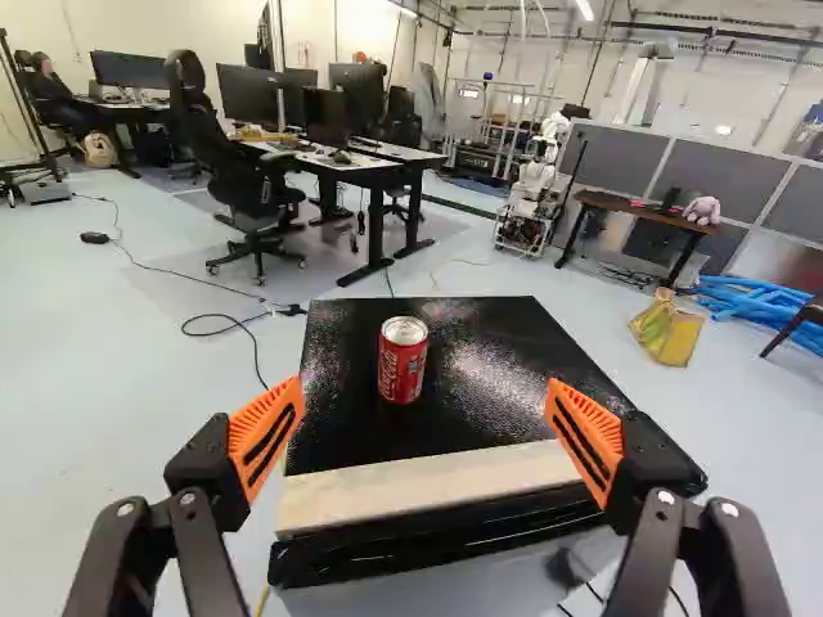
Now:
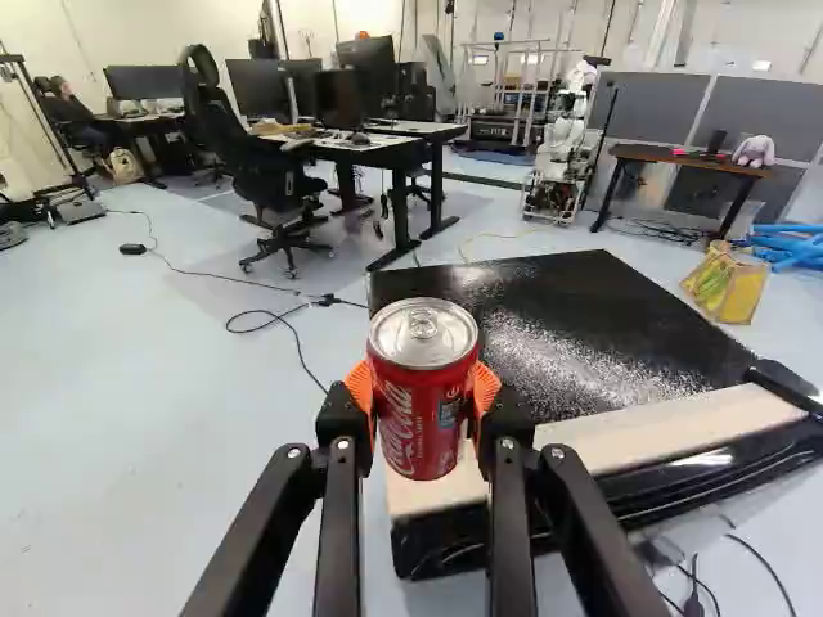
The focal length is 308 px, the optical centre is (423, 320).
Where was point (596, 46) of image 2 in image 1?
[578, 95]
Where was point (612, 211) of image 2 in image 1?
[576, 250]
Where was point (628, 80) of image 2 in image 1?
[596, 134]
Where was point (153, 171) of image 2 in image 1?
[129, 159]
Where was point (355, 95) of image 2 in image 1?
[342, 115]
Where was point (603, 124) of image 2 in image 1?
[572, 170]
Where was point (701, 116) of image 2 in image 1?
[659, 173]
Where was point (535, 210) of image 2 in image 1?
[506, 241]
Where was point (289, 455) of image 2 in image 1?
moved
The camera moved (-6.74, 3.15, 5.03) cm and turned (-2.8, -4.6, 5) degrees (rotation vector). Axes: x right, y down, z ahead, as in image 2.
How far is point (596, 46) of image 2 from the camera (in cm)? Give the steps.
Same point in image 1: (578, 95)
Lens distortion: small
Without the rotation = (578, 95) rotated by (2.8, 4.6, -5) degrees = (594, 45)
Parallax in x = 594 - 596 = -2 px, too small to triangulate
Depth ≈ 517.1 cm
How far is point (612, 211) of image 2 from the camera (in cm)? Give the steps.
Same point in image 1: (576, 250)
Lens distortion: small
Without the rotation = (576, 250) rotated by (2.8, 4.6, -5) degrees = (603, 215)
Parallax in x = 603 - 612 = -9 px, too small to triangulate
Depth ≈ 307.1 cm
